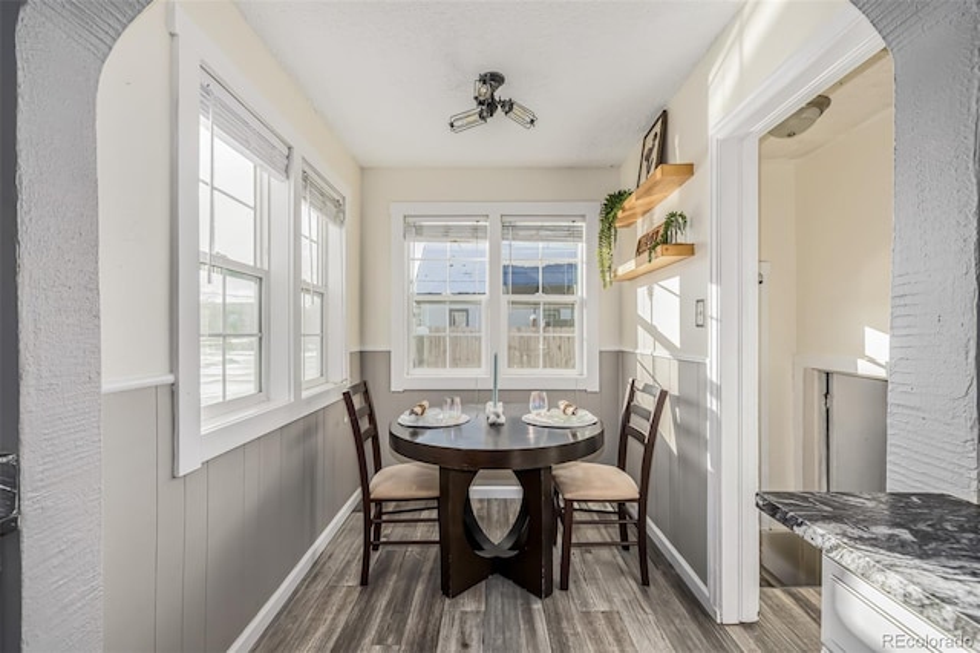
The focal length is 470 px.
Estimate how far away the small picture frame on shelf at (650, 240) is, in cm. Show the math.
Endpoints: (661, 225), (636, 255)
Physical span: about 22.5 cm
Apparent span = sqrt((661 - 636)^2 + (255 - 225)^2) = 39 px
Depth = focal length * physical span / apparent span = 470 * 22.5 / 39 = 271.2 cm
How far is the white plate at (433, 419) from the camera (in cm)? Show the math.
Endpoints: (397, 418), (469, 418)
Physical span: about 38.5 cm
Apparent span = 469 - 397 = 72 px
Depth = focal length * physical span / apparent span = 470 * 38.5 / 72 = 251.3 cm
